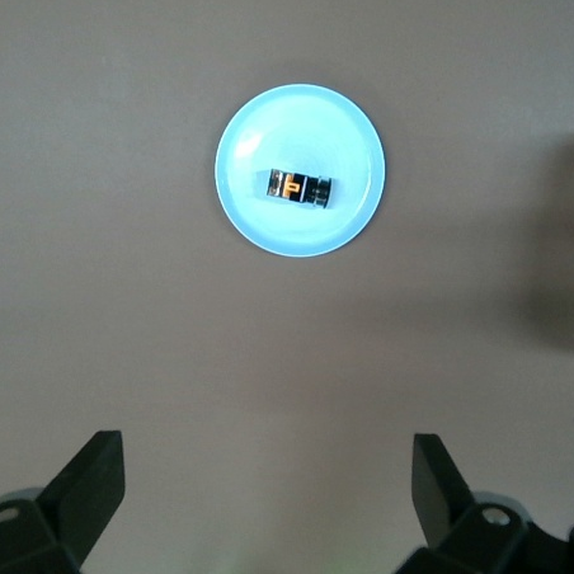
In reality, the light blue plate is 18.6 cm wide.
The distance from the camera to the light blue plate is 54.3 cm.
